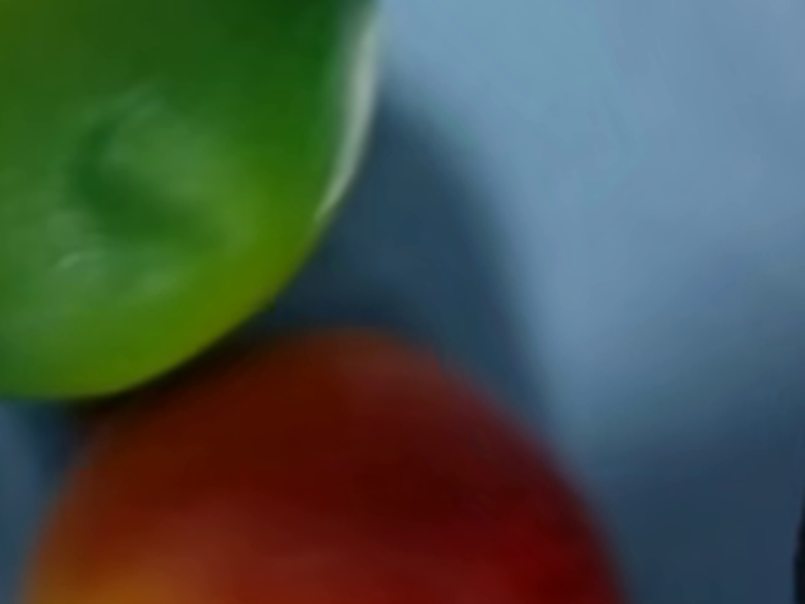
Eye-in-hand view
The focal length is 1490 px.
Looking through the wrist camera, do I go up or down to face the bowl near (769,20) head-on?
up
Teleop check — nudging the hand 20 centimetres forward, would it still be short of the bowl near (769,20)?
no
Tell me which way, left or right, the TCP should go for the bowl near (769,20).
right
